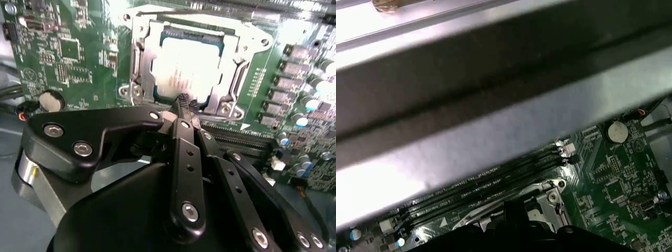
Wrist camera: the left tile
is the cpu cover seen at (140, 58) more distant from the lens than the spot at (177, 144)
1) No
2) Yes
2)
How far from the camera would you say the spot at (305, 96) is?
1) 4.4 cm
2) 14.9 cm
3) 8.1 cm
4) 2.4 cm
2)
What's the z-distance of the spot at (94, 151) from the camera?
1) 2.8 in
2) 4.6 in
1)
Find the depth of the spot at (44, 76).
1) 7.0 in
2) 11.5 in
1)
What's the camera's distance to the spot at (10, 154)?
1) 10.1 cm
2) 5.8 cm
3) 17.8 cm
3)
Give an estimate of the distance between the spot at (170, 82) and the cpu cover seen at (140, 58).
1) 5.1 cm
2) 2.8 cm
2)
